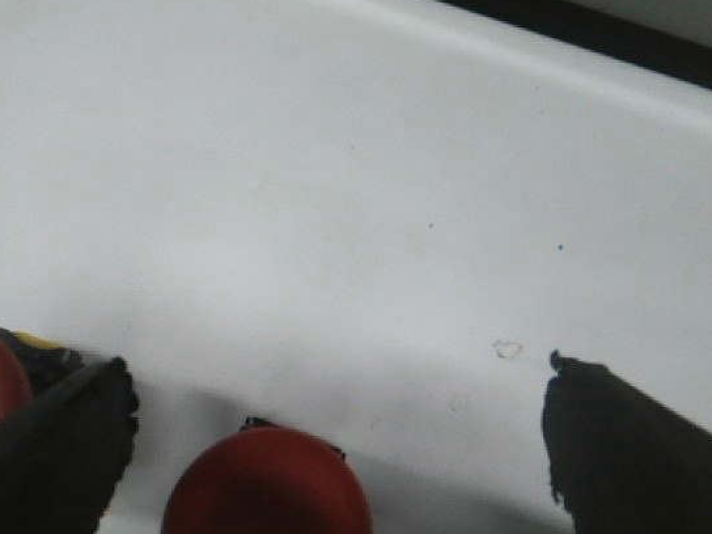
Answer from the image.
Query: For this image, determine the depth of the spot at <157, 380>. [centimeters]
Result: 19.2 cm
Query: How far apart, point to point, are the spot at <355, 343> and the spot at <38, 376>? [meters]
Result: 0.090 m
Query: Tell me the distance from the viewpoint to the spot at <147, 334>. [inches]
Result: 7.7 in
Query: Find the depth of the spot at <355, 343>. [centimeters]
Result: 20.1 cm
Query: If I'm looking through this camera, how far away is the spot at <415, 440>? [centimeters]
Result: 19.5 cm
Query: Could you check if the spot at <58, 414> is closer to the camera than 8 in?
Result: yes
